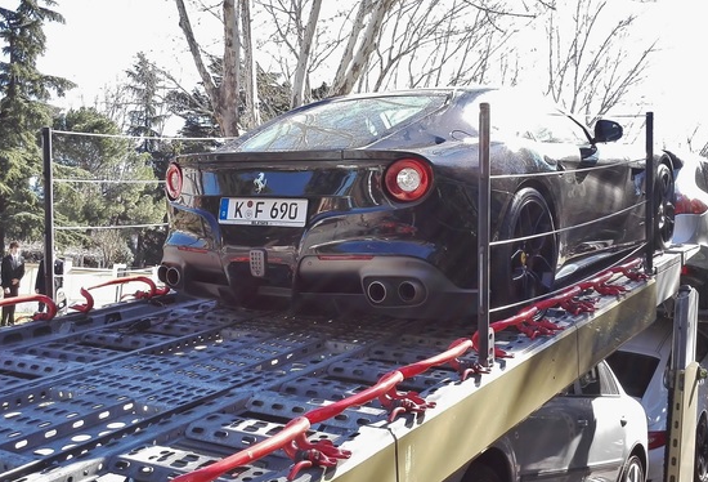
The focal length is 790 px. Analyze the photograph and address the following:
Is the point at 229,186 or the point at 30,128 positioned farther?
the point at 30,128

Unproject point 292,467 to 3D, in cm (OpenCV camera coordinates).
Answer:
(-16, 60, 212)

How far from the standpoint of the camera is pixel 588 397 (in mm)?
4996

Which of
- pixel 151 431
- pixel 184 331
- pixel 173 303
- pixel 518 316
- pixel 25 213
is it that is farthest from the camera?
pixel 25 213

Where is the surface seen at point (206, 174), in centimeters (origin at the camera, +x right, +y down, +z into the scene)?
(-76, -34, 403)

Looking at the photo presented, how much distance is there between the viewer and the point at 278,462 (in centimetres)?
237

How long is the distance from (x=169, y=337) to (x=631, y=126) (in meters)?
15.0

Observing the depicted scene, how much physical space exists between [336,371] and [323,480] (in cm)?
121

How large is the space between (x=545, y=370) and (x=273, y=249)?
1.36 m

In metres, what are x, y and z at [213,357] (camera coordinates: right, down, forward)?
(-0.65, 0.53, 3.62)

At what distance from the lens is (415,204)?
352 cm

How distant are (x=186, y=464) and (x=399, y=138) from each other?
6.58 feet

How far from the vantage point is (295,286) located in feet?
12.4

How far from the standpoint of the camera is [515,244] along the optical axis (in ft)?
12.9

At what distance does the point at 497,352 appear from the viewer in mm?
3226

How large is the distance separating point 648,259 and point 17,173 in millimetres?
26861

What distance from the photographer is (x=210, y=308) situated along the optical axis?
463cm

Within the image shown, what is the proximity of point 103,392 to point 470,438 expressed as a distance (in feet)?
4.61

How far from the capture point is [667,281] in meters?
5.39

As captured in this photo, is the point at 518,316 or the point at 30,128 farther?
the point at 30,128

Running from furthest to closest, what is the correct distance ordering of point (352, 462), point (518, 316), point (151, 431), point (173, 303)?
point (173, 303) → point (518, 316) → point (151, 431) → point (352, 462)

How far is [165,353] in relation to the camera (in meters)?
3.83

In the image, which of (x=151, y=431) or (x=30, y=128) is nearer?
(x=151, y=431)
